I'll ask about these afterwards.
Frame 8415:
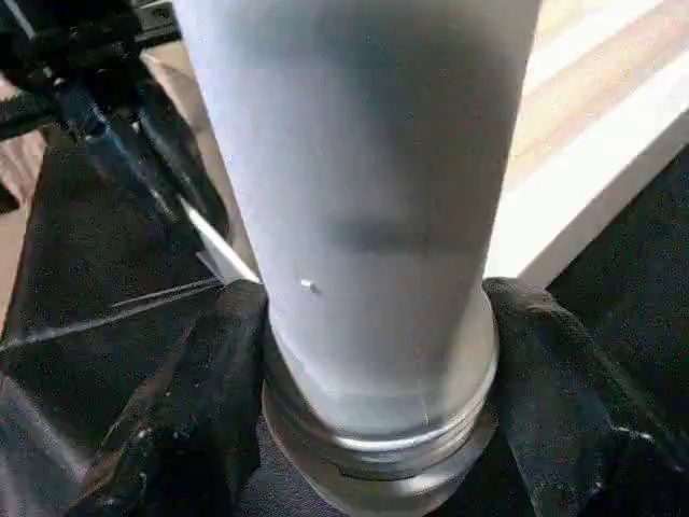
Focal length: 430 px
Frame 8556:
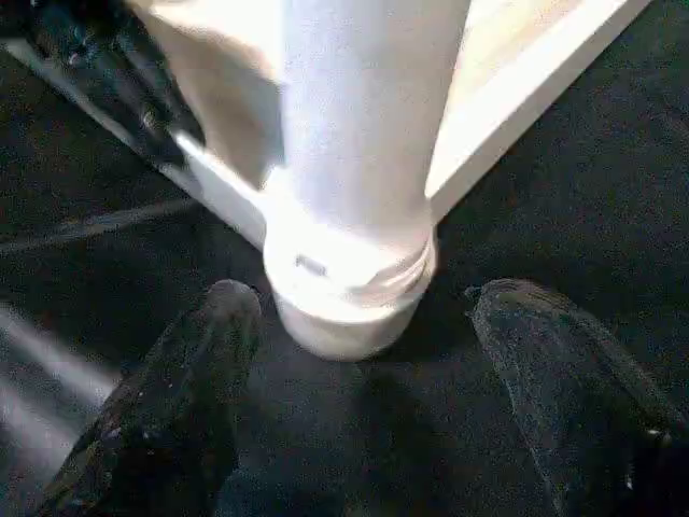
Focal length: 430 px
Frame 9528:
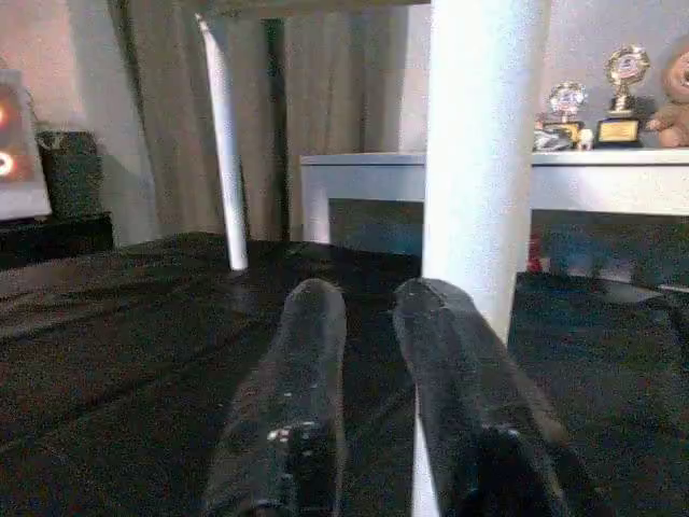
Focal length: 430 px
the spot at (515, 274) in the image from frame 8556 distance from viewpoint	7 in
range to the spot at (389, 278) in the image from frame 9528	23 in
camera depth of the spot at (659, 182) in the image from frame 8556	8 in
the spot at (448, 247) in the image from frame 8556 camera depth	7 in
